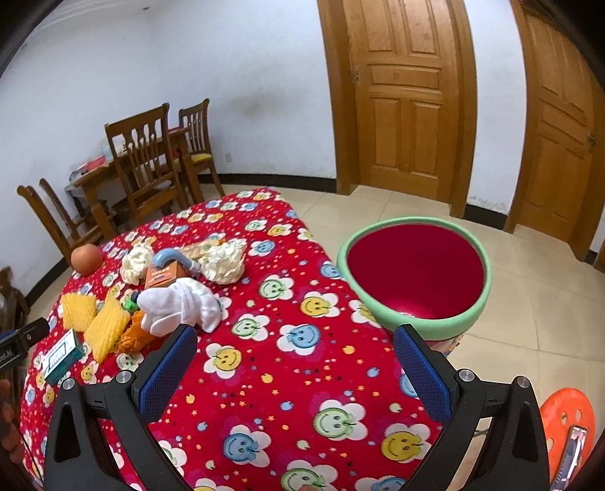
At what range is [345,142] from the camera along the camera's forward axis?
1506 mm

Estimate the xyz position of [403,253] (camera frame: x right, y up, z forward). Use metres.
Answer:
(0.211, 0.010, 0.431)

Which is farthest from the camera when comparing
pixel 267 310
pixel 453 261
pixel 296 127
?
pixel 296 127

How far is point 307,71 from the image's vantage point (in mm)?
1253

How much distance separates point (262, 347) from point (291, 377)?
41 mm

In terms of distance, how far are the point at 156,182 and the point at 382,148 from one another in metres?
1.592

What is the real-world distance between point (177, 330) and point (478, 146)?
164.7 centimetres

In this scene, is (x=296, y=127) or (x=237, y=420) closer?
(x=237, y=420)

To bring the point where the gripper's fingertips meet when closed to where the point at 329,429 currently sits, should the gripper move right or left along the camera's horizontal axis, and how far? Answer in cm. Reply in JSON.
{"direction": "right", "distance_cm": 2.2}

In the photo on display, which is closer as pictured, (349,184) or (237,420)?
(237,420)

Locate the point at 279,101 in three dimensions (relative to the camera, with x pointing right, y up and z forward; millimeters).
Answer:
(-137, 1219, 1505)

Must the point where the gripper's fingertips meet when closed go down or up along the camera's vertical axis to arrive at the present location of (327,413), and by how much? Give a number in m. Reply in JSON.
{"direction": "down", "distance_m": 0.080}

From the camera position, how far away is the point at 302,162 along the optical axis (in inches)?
69.72

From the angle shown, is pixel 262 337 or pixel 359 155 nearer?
pixel 262 337

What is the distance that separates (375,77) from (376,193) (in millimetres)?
929

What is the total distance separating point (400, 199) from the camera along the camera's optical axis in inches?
63.44

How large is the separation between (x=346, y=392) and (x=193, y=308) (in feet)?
0.501

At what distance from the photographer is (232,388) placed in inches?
6.75

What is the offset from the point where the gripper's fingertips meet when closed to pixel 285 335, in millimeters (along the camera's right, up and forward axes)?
(-12, -34, 79)

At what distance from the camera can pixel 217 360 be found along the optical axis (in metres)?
0.193

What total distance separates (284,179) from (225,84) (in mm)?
1082

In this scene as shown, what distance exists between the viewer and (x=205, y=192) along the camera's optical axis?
86.26 inches

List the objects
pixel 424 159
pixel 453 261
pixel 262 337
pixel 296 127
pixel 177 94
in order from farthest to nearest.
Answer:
pixel 177 94 → pixel 296 127 → pixel 424 159 → pixel 453 261 → pixel 262 337

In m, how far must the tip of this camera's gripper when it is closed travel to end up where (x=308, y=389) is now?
0.077

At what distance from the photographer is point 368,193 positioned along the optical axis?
5.680 ft

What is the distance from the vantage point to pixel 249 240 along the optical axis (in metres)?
0.351

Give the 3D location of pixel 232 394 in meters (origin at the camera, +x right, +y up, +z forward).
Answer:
(-0.053, -0.112, 0.165)
